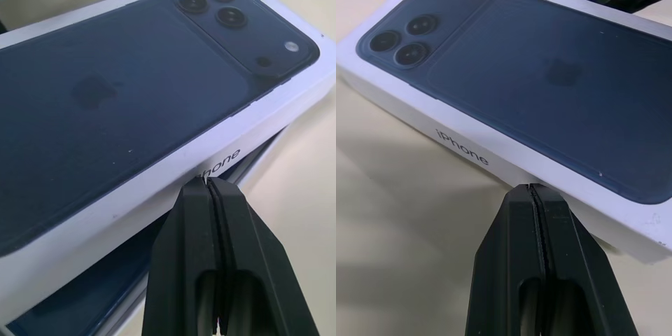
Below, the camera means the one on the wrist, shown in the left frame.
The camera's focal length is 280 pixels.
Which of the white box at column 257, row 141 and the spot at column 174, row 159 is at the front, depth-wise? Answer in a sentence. Of the white box at column 257, row 141 and the spot at column 174, row 159, the camera is closer to the spot at column 174, row 159.
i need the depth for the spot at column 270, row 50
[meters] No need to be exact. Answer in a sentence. The depth of the spot at column 270, row 50 is 0.12 meters.
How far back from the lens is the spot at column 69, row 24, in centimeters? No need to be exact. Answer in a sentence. Relative to the camera, the spot at column 69, row 24 sits at a depth of 12 centimeters.
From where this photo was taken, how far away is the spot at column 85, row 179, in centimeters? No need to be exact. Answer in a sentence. From the viewpoint of this photo, the spot at column 85, row 179 is 8 centimeters away.
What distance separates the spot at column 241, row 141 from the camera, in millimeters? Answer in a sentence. Seen from the camera, the spot at column 241, row 141 lies at a depth of 102 millimeters.
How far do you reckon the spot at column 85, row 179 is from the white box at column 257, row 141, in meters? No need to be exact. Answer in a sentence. Measured in 3D, the distance from the spot at column 85, row 179 to the white box at column 257, row 141 is 0.07 meters.
